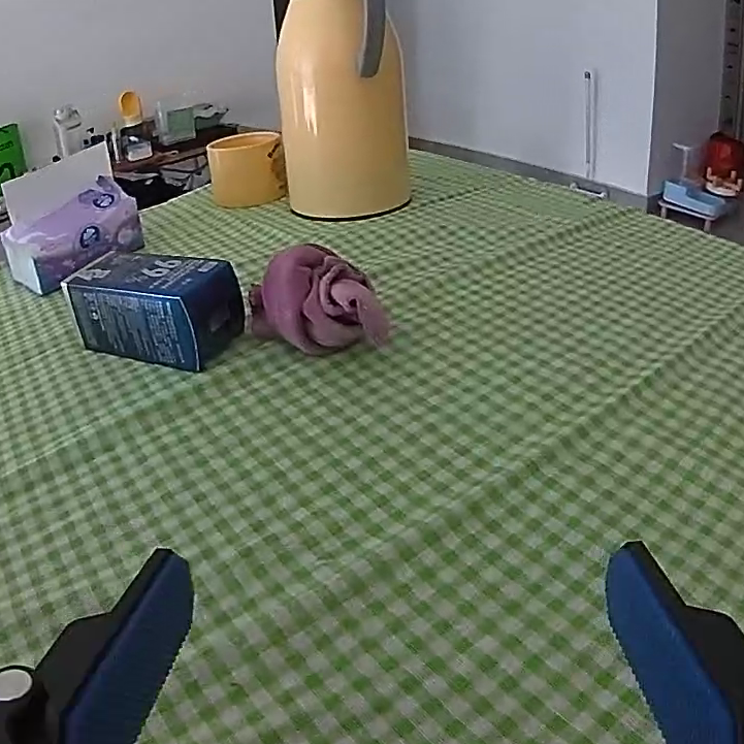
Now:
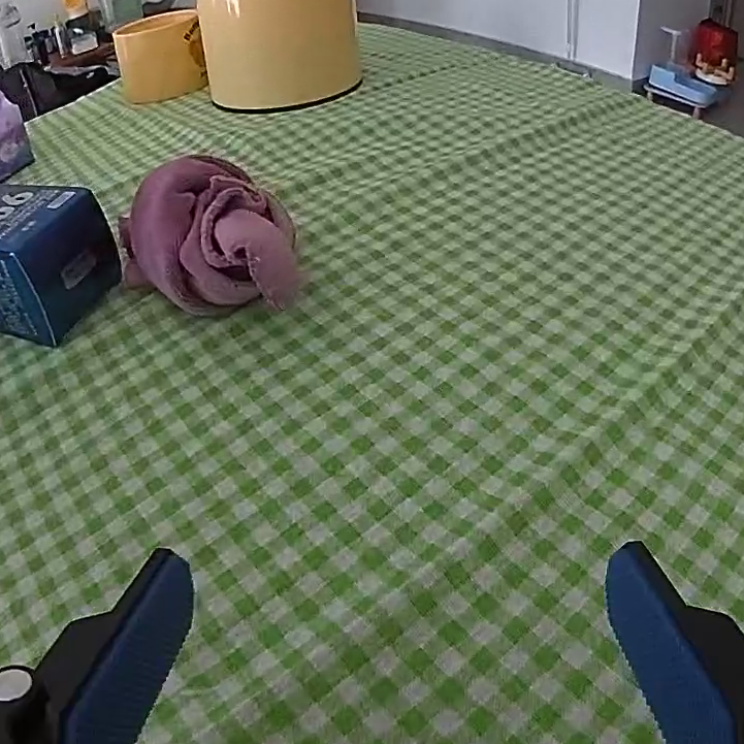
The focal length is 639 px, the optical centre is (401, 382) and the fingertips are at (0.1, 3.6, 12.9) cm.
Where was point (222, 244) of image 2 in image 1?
[338, 299]
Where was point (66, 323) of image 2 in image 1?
[205, 357]
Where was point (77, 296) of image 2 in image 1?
[214, 339]
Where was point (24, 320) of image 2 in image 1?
[175, 350]
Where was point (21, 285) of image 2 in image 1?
[180, 322]
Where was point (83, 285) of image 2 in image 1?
[219, 331]
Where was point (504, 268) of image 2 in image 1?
[525, 330]
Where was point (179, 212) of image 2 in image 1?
[301, 279]
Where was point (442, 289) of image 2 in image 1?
[483, 343]
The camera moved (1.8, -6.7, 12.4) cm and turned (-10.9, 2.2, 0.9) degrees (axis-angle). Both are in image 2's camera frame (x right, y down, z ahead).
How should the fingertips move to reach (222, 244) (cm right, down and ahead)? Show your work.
In image 1: (338, 299)
Lens distortion: too large to triangulate
Depth by eye ≈ 25.3 cm
Right of the camera ≈ -7.4 cm
Down from the camera ≈ -5.7 cm
From the fingertips = (right, down, depth) - fingertips = (-7.4, -5.7, 25.3) - (0.1, 3.6, 12.9) = (-7.5, -9.3, 12.4) cm
Would closing now pinch that exact spot? no
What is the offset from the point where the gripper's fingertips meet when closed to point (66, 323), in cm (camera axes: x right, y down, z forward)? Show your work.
In image 1: (205, 357)
Lens distortion: too large to triangulate
Depth by eye ≈ 29.2 cm
Right of the camera ≈ -17.0 cm
Down from the camera ≈ -3.0 cm
From the fingertips = (right, down, depth) - fingertips = (-17.0, -3.0, 29.2) - (0.1, 3.6, 12.9) = (-17.1, -6.6, 16.3) cm
Would closing now pinch that exact spot? no
